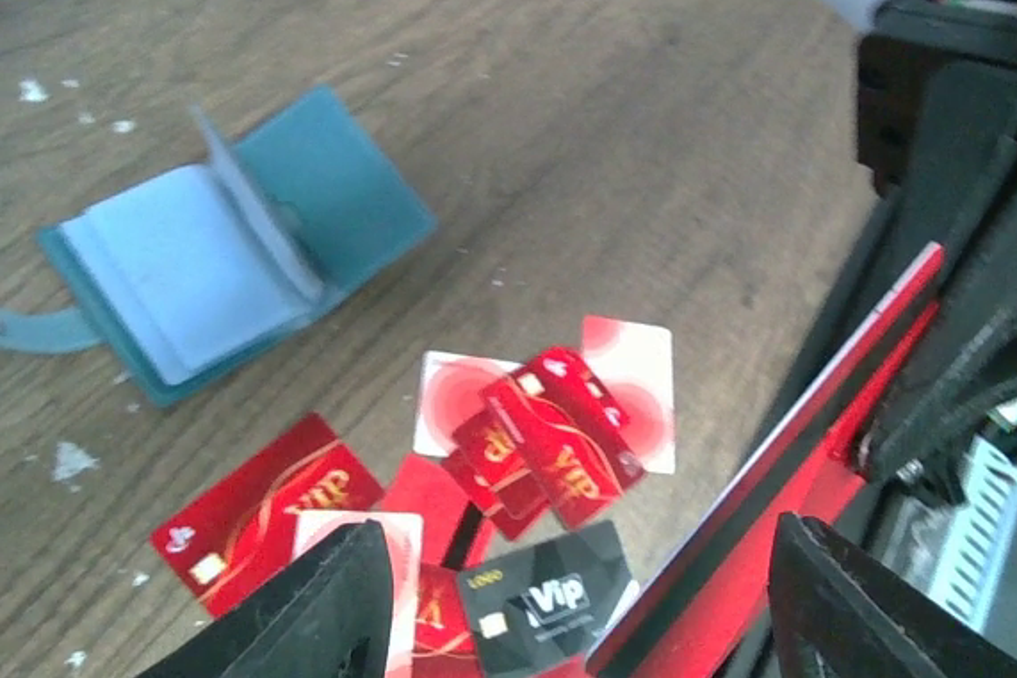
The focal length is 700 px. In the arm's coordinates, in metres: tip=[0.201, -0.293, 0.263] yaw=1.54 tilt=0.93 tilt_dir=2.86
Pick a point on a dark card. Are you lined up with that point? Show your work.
Dark card: pixel (540, 602)
Going straight down, the gripper lands at: (408, 619)
Gap right in the picture ≈ 0.062 m
Gap up in the picture ≈ 0.008 m
Picture right, in the arm's axes = (cos(yaw), sin(yaw)) = (cos(1.54), sin(1.54)) = (0.031, 1.000)
Picture up, in the arm's axes = (-sin(yaw), cos(yaw)) = (-1.000, 0.031)
Move = gap right × picture right + gap up × picture up = 0.062 × (0.031, 1.000) + 0.008 × (-1.000, 0.031) = (-0.006, 0.062) m
Goal = tip + move = (0.201, -0.293) + (-0.006, 0.062) = (0.195, -0.231) m
Distance to move = √((-0.006)² + 0.062²) = 0.062 m
Lined up (within 0.02 m)? 0.062 ≥ 0.02, so no
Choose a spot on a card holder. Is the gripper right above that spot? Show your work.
Card holder: pixel (223, 255)
Going straight down, the gripper lands at: (408, 619)
Gap right in the picture ≈ -0.105 m
Gap up in the picture ≈ 0.159 m
Picture right, in the arm's axes = (cos(yaw), sin(yaw)) = (cos(1.54), sin(1.54)) = (0.031, 1.000)
Picture up, in the arm's axes = (-sin(yaw), cos(yaw)) = (-1.000, 0.031)
Move = gap right × picture right + gap up × picture up = -0.105 × (0.031, 1.000) + 0.159 × (-1.000, 0.031) = (-0.162, -0.100) m
Goal = tip + move = (0.201, -0.293) + (-0.162, -0.100) = (0.039, -0.393) m
Distance to move = √((-0.162)² + (-0.100)²) = 0.190 m
Lined up (within 0.02 m)? 0.190 ≥ 0.02, so no
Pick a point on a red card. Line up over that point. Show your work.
Red card: pixel (227, 541)
Going straight down, the gripper lands at: (408, 619)
Gap right in the picture ≈ -0.080 m
Gap up in the picture ≈ 0.030 m
Picture right, in the arm's axes = (cos(yaw), sin(yaw)) = (cos(1.54), sin(1.54)) = (0.031, 1.000)
Picture up, in the arm's axes = (-sin(yaw), cos(yaw)) = (-1.000, 0.031)
Move = gap right × picture right + gap up × picture up = -0.080 × (0.031, 1.000) + 0.030 × (-1.000, 0.031) = (-0.032, -0.079) m
Goal = tip + move = (0.201, -0.293) + (-0.032, -0.079) = (0.169, -0.372) m
Distance to move = √((-0.032)² + (-0.079)²) = 0.085 m
Already lined up (within 0.02 m)? 0.085 ≥ 0.02, so no
